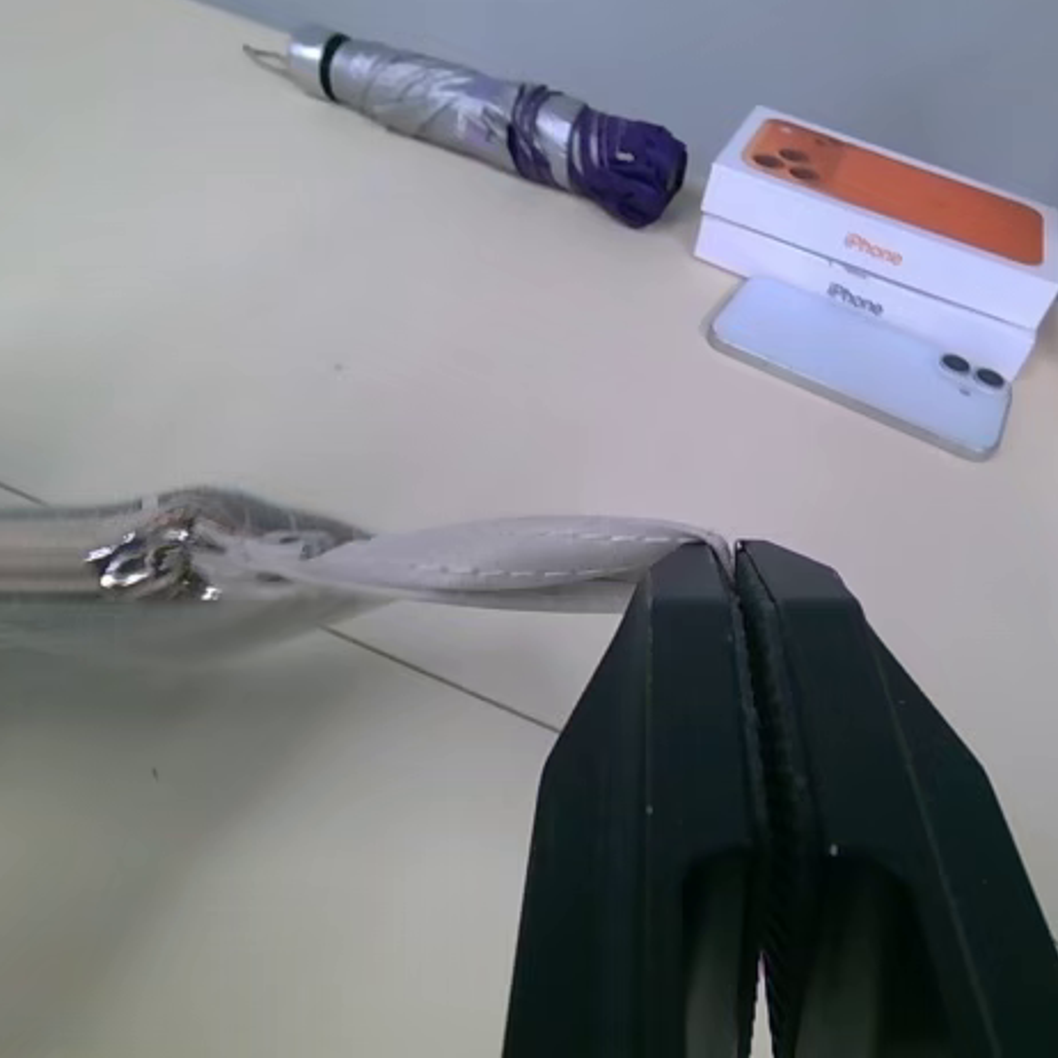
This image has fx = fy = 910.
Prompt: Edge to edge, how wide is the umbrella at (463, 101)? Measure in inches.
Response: 1.8

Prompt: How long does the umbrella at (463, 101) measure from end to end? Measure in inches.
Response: 10.0

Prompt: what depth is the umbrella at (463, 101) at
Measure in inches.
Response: 20.3

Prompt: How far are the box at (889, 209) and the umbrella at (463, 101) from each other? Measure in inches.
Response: 9.7

